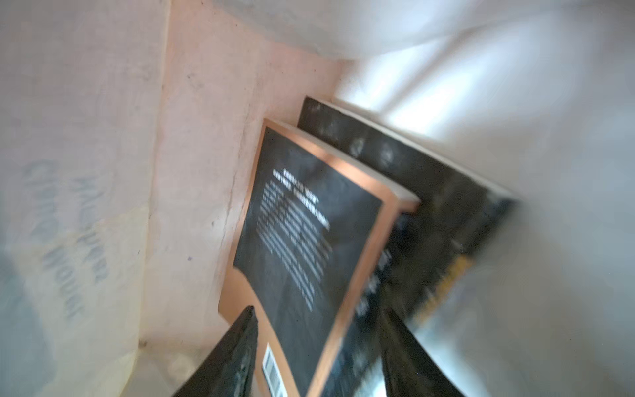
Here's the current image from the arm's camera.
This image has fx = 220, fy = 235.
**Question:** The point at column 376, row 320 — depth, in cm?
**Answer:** Roughly 10.5 cm.

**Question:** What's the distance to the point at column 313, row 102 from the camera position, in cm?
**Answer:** Roughly 16.3 cm.

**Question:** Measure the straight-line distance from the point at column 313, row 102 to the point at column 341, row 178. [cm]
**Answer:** Roughly 7.4 cm.

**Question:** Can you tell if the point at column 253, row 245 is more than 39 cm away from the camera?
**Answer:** No.

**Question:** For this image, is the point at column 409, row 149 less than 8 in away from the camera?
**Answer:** Yes.

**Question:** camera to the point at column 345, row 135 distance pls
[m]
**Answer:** Roughly 0.136 m.

